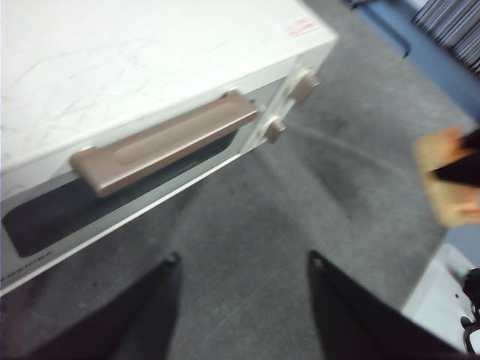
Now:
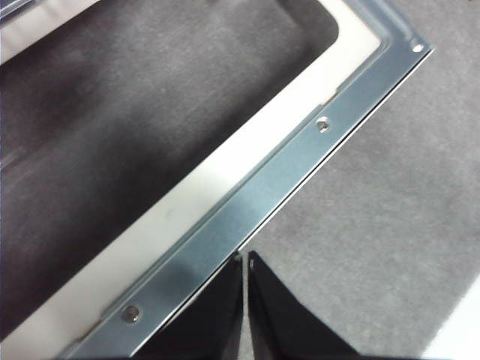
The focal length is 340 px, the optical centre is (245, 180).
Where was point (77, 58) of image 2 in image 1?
[151, 239]
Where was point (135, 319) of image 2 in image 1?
out of view
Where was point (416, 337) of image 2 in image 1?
out of view
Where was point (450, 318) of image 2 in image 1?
out of view
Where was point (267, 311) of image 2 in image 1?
on the gripper
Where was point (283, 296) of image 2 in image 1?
on the gripper
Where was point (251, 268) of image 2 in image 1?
on the gripper
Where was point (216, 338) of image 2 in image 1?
on the gripper
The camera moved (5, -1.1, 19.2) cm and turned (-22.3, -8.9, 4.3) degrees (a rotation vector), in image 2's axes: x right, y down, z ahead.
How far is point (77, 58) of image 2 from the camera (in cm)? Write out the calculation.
In image 1: (151, 239)
Lens distortion: small
Without the rotation = (151, 239) rotated by (22.3, 8.9, -4.3) degrees = (206, 110)
Shift in x = 206 − 77 = 129 px
Pixels from centre = 206 − 245 = -39 px
Depth = (focal length × move right − pixels from centre × move ahead) / shift = (340 × 5 − (-39) × 19.2) / 129 = (1700 − (-748.8)) / 129 = 2448.8 / 129 = 19.0 cm
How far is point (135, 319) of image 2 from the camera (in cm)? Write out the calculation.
In image 1: out of view, so can't triangulate
Depth by eye ≈ 13.1 cm
